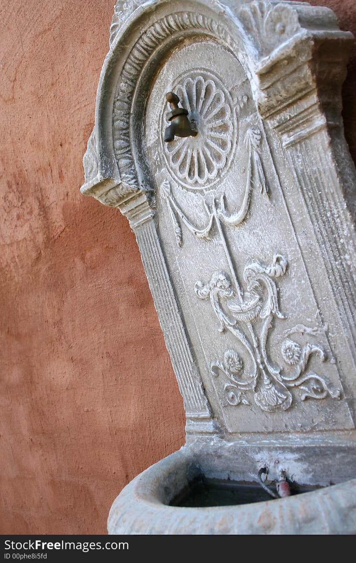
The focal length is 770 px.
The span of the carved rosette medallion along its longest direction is 0.20m.
